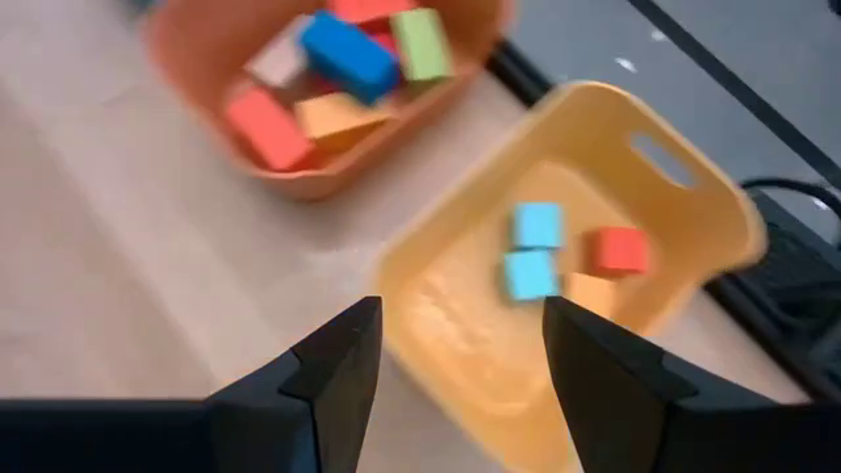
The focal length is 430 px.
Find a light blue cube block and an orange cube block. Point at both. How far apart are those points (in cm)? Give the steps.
Light blue cube block: at (539, 216), depth ~ 28.0 cm
Orange cube block: at (618, 243), depth ~ 27.8 cm
Offset across the image ~ 5.5 cm
Depth offset = 28.0 - 27.8 = 0.2 cm
Total distance = sqrt(offset across the image**2 + depth offset**2) = sqrt(5.5**2 + 0.2**2) = 5.5 cm
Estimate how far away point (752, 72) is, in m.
1.244
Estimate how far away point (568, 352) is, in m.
0.089
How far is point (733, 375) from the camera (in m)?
0.293
